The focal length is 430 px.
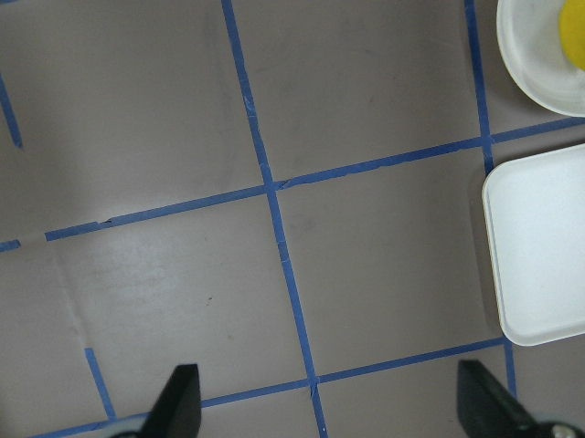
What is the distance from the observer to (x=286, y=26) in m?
0.424

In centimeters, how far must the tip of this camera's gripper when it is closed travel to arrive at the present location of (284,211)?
31.3

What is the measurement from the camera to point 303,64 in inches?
17.02

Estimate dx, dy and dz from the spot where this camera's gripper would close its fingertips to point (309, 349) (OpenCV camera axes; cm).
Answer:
(0.6, 9.7, 34.2)

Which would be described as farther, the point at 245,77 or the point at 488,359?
the point at 488,359

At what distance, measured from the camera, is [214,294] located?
484 millimetres

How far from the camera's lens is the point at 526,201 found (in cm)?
46.9

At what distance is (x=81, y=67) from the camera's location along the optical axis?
426 mm

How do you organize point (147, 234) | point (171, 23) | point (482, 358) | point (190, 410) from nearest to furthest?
1. point (190, 410)
2. point (171, 23)
3. point (147, 234)
4. point (482, 358)

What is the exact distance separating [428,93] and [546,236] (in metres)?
0.212

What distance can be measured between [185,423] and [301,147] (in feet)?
1.159

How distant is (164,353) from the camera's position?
0.498 m

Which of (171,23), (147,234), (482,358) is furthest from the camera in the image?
(482,358)

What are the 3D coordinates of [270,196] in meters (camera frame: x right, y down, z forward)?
(-0.026, -0.024, 0.461)

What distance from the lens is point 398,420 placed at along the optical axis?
1.730 feet

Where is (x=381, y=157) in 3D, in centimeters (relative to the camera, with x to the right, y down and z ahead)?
(9.3, -6.6, 45.5)

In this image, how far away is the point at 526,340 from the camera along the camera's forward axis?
1.657ft

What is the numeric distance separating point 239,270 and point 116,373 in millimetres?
195

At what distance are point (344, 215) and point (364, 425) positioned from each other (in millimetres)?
269

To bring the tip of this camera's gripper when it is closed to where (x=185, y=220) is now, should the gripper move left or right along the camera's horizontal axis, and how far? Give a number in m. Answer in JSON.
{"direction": "left", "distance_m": 0.131}

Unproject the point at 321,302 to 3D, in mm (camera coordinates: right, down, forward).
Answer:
(31, 96, 490)

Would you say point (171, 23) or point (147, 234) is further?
point (147, 234)

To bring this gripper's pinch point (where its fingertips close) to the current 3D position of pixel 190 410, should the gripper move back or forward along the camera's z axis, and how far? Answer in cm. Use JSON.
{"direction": "back", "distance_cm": 2.6}

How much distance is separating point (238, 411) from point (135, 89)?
38.7cm

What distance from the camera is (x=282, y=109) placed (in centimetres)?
44.2

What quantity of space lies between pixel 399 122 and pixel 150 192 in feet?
0.904

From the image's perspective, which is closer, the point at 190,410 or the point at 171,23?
the point at 190,410
